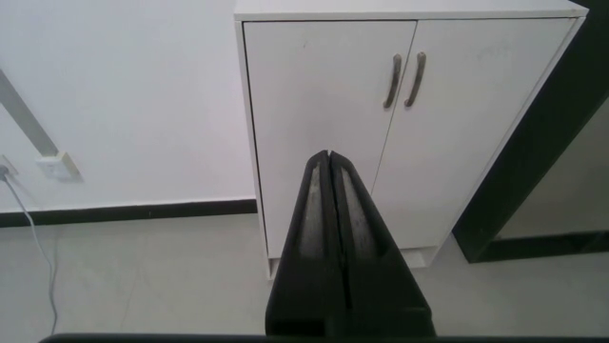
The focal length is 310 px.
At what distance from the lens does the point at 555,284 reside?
1.128 metres

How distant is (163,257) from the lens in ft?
3.676

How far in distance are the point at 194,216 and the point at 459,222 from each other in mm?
1032

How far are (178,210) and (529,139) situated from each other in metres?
1.182

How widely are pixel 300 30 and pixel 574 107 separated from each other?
688mm

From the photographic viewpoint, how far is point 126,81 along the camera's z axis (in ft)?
2.716

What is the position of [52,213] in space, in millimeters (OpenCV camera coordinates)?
(-936, 140, 1153)

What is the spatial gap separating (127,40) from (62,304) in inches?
34.11

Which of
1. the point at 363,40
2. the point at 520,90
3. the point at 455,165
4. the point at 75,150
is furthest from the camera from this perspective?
the point at 75,150

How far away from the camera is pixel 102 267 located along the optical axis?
109.2cm

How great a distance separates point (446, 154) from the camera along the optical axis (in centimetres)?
72.2

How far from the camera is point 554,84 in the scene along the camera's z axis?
76.3 cm

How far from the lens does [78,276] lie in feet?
3.503

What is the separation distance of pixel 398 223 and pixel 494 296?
516 millimetres

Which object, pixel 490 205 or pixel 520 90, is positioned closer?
pixel 520 90

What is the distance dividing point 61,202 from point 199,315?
66.2 centimetres

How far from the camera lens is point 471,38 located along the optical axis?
520 millimetres

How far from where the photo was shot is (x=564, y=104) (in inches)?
29.19

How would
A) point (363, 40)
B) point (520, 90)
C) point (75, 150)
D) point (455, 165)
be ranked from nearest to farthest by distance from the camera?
1. point (363, 40)
2. point (520, 90)
3. point (455, 165)
4. point (75, 150)

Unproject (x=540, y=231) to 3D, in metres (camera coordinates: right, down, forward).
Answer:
(0.814, 0.187, 1.060)

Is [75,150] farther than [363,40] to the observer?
Yes

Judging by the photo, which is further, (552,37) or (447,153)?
(447,153)

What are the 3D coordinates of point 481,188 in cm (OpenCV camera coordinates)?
(60.1, 4.0, 104.6)
